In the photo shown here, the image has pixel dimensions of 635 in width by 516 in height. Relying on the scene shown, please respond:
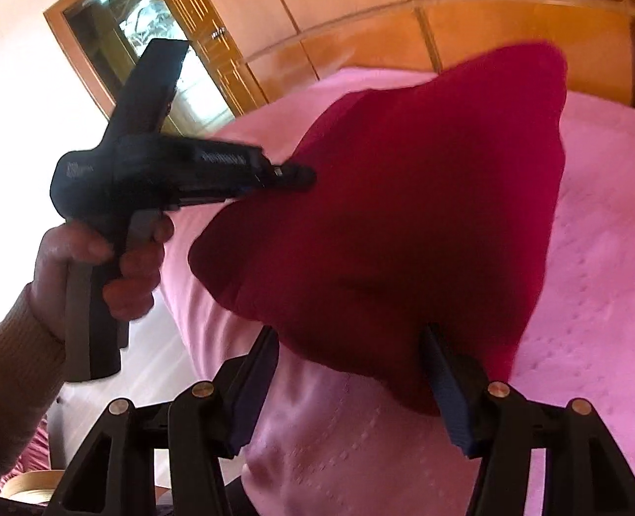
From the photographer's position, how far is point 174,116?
3.02 meters

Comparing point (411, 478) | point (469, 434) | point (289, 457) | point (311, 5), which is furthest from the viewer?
point (311, 5)

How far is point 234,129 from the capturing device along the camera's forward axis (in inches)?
24.99

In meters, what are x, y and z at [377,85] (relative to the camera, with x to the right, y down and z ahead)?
(0.106, -0.325, 0.495)

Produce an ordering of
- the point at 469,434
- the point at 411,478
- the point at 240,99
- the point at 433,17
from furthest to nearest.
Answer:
the point at 240,99
the point at 433,17
the point at 411,478
the point at 469,434

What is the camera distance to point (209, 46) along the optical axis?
1624 millimetres

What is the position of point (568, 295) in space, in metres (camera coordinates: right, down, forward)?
(0.141, 0.022, 0.127)

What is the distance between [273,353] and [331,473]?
0.08 m

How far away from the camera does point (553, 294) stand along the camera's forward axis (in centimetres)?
13.3

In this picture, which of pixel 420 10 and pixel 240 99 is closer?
pixel 420 10

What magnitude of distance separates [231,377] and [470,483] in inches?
4.59

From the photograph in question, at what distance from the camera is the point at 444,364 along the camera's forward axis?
0.299 feet

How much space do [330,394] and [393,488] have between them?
2.63 inches

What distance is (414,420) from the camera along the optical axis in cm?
13.3

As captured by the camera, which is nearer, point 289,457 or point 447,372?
point 447,372

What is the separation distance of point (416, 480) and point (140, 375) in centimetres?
162.5

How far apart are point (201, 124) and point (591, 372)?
3859 mm

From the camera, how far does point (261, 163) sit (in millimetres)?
153

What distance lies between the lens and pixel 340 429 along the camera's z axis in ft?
0.48

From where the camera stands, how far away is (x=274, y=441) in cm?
15.7

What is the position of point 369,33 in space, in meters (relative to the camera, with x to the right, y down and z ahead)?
(0.099, -0.478, 0.508)

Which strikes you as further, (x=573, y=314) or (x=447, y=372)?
(x=573, y=314)

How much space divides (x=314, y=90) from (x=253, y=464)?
0.70 metres
